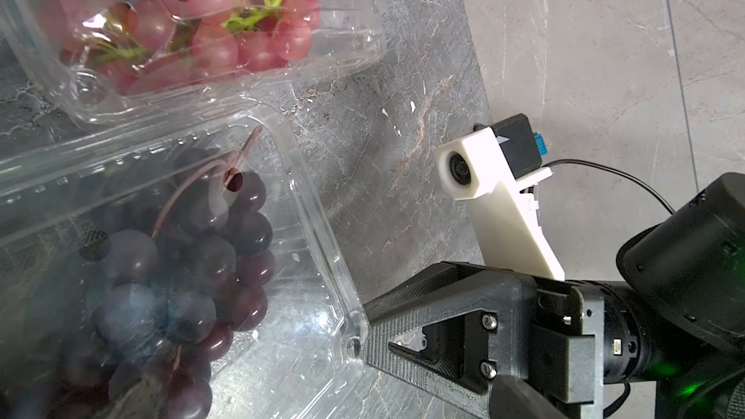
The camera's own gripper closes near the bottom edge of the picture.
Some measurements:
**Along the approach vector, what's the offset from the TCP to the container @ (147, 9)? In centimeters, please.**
9.3 centimeters

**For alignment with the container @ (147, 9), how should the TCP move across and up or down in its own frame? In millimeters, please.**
Left by 70 millimeters / up by 93 millimeters

